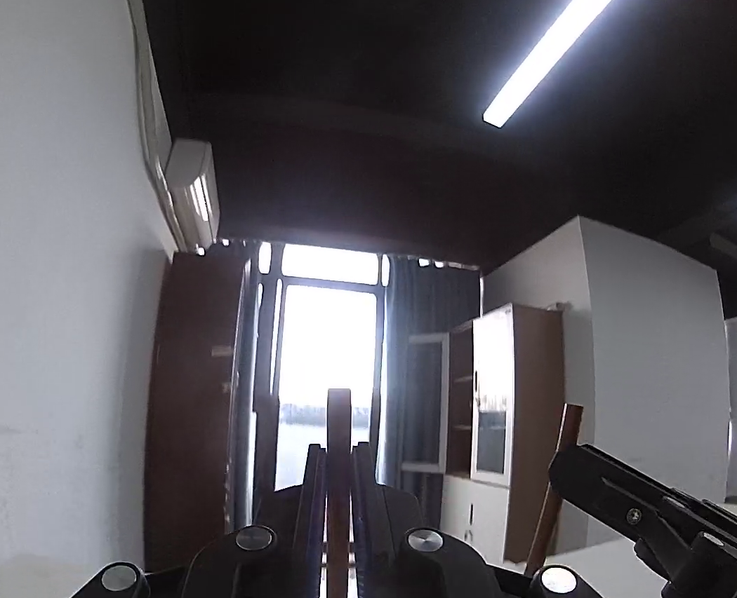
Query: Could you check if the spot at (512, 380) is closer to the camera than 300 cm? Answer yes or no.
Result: yes
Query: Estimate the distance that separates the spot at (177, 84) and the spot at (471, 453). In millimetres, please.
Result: Roughly 2589 mm.
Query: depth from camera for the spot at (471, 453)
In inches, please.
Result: Depth: 96.5 in.
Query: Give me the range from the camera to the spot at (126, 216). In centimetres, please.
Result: It's about 141.0 cm away.
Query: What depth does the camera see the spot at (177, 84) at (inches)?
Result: Close to 67.6 in.
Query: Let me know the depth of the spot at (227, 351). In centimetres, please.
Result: 200.8 cm or so.
